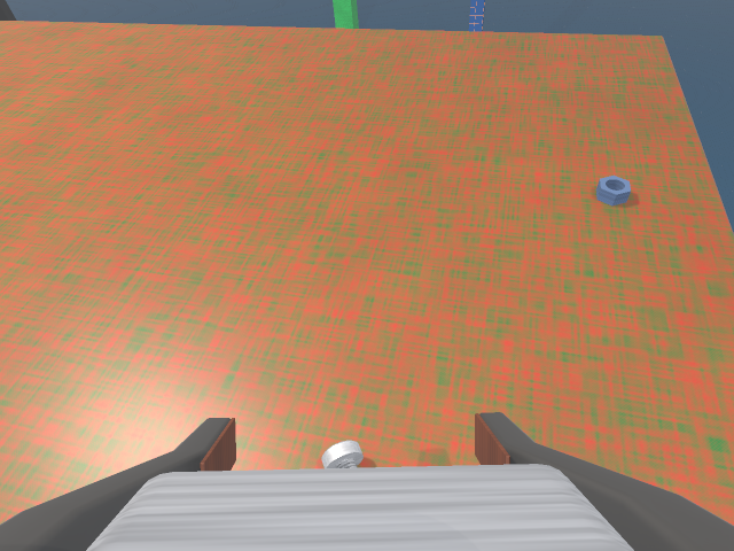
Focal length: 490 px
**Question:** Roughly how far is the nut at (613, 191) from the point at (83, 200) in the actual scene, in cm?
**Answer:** Roughly 33.2 cm.

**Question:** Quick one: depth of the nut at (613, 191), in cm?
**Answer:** About 27.8 cm from the camera.

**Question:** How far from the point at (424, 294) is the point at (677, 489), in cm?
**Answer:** I get 12.8 cm.

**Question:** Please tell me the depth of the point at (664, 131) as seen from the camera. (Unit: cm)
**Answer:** That's 32.9 cm.

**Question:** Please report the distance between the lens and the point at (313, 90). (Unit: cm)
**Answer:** 40.6 cm.

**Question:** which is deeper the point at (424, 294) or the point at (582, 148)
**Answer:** The point at (582, 148), it's more distant.

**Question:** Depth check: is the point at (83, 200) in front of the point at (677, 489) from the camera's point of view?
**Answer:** no

